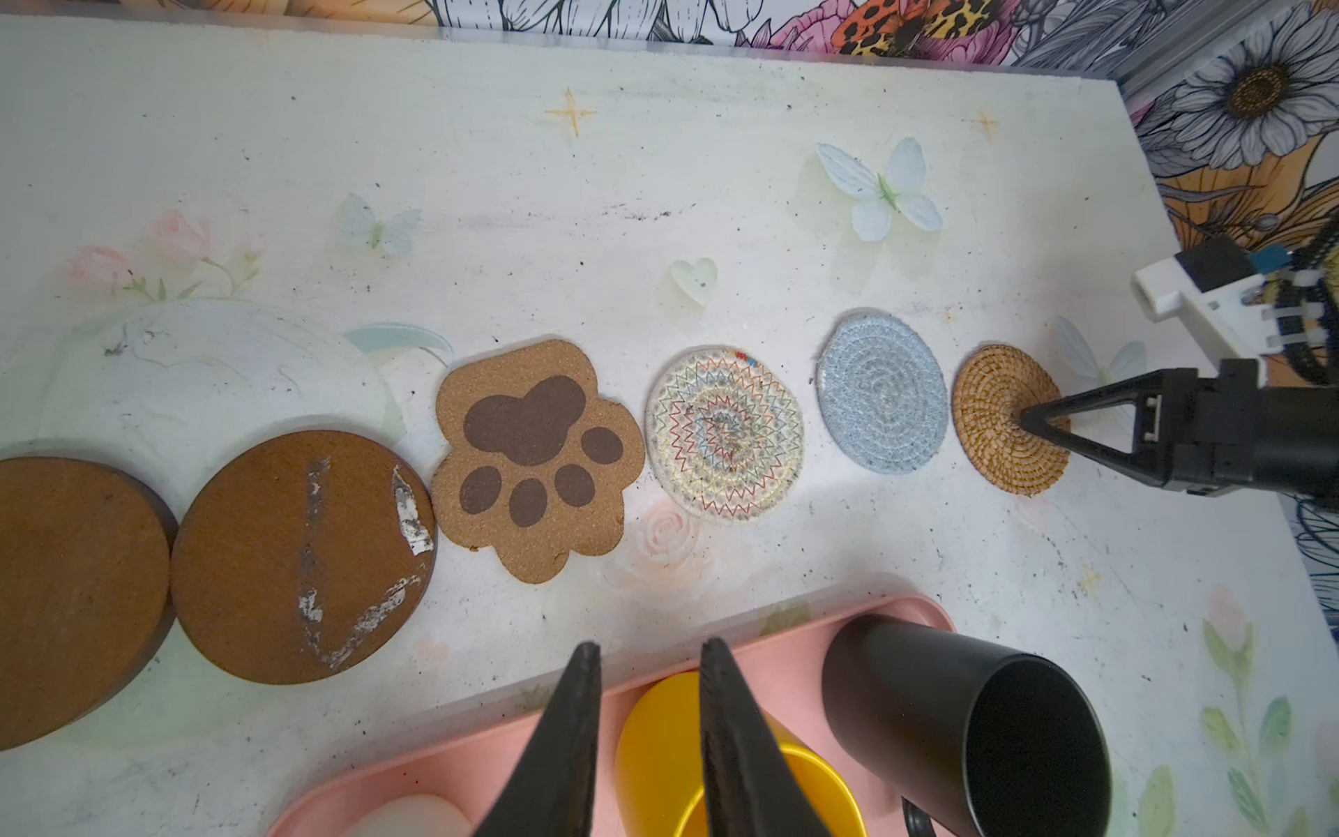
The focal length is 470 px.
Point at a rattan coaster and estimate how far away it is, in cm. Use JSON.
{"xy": [1001, 381], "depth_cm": 36.5}
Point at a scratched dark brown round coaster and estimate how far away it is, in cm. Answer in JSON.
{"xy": [304, 553], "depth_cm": 22.4}
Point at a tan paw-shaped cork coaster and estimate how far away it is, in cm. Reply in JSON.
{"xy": [537, 472], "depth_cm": 26.2}
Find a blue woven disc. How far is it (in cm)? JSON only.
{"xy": [881, 379], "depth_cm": 33.3}
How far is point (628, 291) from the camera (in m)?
0.307
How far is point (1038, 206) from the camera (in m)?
0.422
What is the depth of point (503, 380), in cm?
26.8
